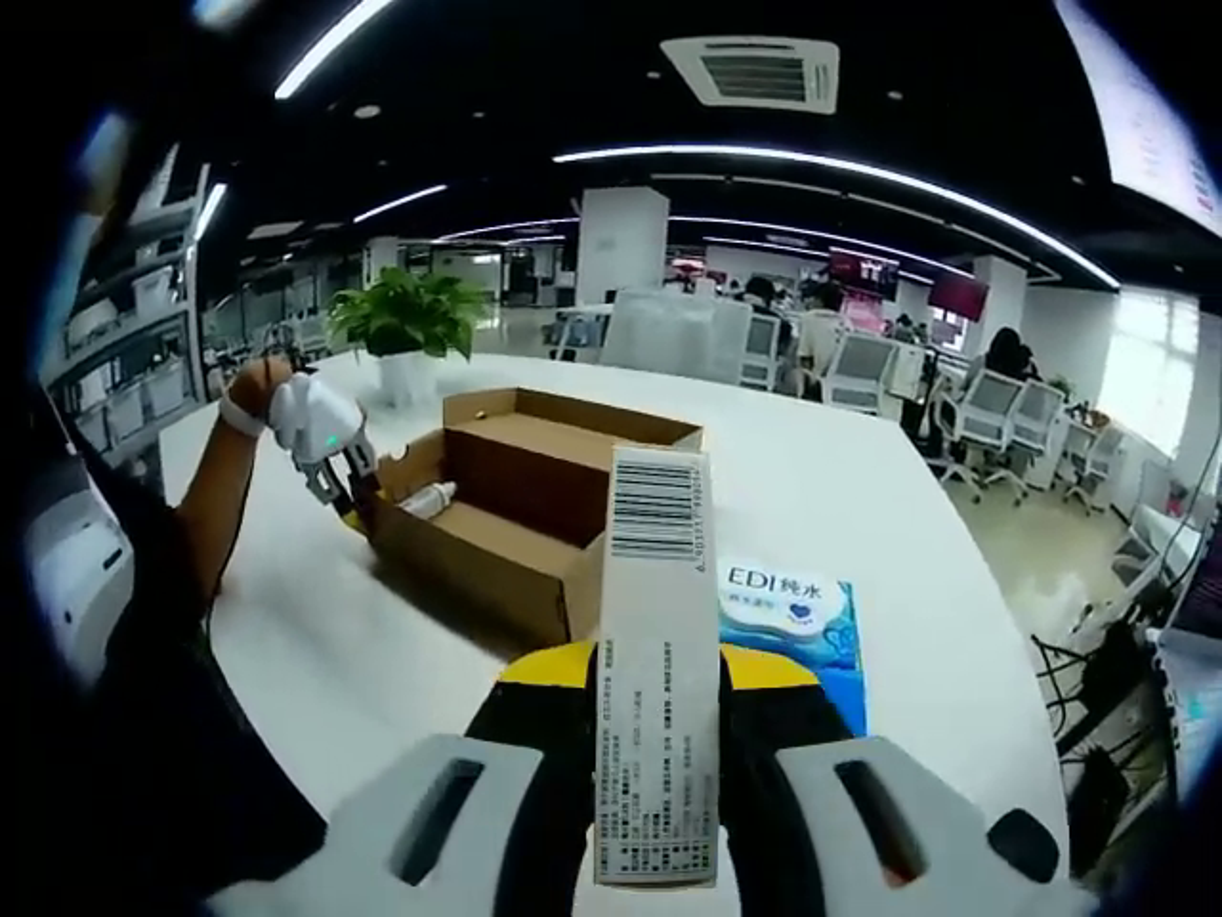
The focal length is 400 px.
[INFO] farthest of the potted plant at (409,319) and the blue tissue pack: the potted plant
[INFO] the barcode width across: 2.0 cm
